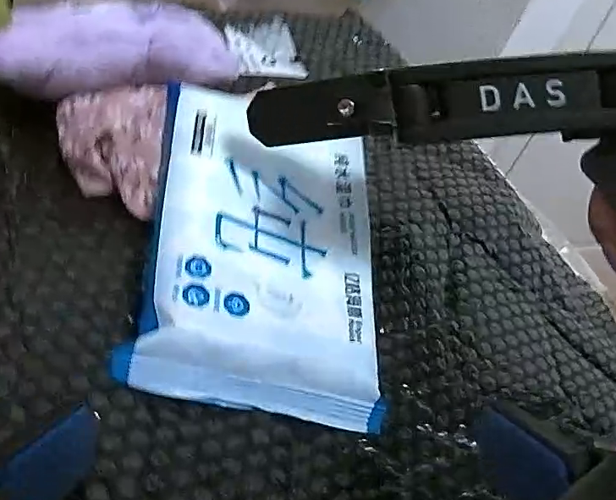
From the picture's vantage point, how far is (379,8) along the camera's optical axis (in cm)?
87.9

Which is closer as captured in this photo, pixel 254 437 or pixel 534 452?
pixel 534 452

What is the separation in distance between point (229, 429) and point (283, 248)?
6.1 cm

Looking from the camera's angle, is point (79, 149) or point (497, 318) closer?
point (79, 149)

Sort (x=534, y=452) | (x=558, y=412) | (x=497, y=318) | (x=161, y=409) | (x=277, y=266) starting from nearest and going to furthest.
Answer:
1. (x=534, y=452)
2. (x=161, y=409)
3. (x=277, y=266)
4. (x=558, y=412)
5. (x=497, y=318)

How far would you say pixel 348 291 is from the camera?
0.206m

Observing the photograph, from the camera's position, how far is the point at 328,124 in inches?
7.49

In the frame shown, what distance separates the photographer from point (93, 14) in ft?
0.737

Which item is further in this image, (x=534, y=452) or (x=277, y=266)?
(x=277, y=266)

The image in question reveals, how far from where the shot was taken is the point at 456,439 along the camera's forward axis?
204mm

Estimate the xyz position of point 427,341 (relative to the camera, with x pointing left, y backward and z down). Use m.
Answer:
(-0.045, -0.232, 0.034)

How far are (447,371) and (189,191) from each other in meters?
0.111

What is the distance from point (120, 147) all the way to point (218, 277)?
0.204 ft

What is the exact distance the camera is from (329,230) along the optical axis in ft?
0.711

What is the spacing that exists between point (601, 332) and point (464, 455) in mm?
124

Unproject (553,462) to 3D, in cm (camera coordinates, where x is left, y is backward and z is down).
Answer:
(-4.4, -10.1, 3.7)

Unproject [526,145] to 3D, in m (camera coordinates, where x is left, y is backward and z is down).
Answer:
(-0.320, -0.880, -0.154)

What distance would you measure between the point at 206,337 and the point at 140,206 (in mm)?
64

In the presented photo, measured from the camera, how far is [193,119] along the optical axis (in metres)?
0.224

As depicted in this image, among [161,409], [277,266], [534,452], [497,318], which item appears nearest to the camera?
[534,452]

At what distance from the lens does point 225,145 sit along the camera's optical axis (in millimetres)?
221

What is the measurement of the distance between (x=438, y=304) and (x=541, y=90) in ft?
0.386

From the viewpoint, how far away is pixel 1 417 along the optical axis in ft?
0.498
